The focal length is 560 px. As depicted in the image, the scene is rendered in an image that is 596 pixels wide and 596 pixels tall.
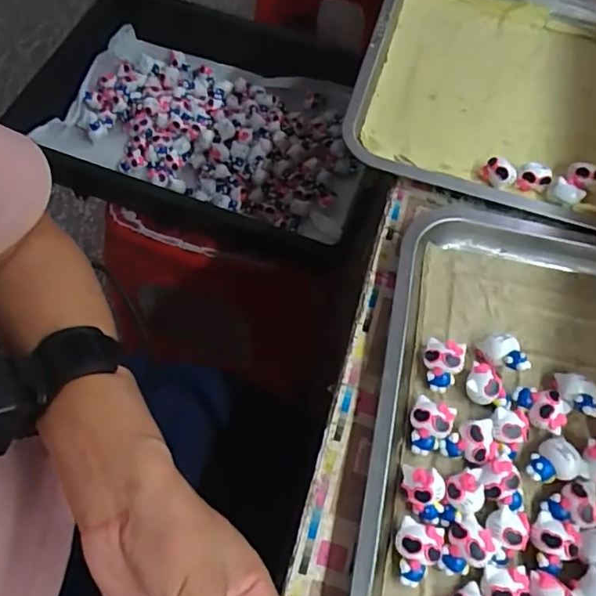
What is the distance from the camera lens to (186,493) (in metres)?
0.29

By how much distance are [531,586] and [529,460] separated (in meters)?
0.07

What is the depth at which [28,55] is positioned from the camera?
1417 millimetres

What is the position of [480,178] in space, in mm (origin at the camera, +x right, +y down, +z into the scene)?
(149, -98, 457)

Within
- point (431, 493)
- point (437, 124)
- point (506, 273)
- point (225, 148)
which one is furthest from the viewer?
point (225, 148)

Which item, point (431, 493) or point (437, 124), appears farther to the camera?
point (437, 124)

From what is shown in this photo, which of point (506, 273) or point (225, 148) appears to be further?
point (225, 148)

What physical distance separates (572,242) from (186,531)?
13.20 inches

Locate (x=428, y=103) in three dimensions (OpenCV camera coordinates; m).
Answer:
(0.117, -0.174, 0.498)

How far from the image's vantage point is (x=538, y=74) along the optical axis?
526 millimetres

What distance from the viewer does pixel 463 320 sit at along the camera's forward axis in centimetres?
40.6

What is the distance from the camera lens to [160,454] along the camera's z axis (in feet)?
0.96

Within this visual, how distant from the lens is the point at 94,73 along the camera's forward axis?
0.76m

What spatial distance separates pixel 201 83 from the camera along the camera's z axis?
773 mm

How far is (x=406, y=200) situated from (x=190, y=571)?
0.31 m

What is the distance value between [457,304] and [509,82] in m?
0.24

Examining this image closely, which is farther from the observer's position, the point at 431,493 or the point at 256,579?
the point at 431,493

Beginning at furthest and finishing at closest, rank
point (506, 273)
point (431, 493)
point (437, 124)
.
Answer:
point (437, 124) > point (506, 273) > point (431, 493)

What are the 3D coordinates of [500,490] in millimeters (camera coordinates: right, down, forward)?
(120, 114, 341)

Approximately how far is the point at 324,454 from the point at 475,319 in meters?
0.14

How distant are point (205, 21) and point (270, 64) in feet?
0.35

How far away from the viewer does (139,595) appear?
28.0 centimetres

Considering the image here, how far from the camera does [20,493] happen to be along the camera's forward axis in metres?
0.36
